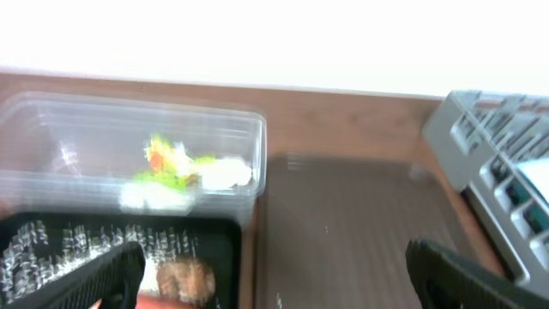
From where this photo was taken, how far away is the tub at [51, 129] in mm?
Looks like 403 millimeters.
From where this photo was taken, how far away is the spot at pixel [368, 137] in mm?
Looks like 539 millimeters.
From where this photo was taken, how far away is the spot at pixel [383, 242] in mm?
Looks like 387 millimeters.
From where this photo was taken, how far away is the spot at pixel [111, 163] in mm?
Looks like 417 millimeters.
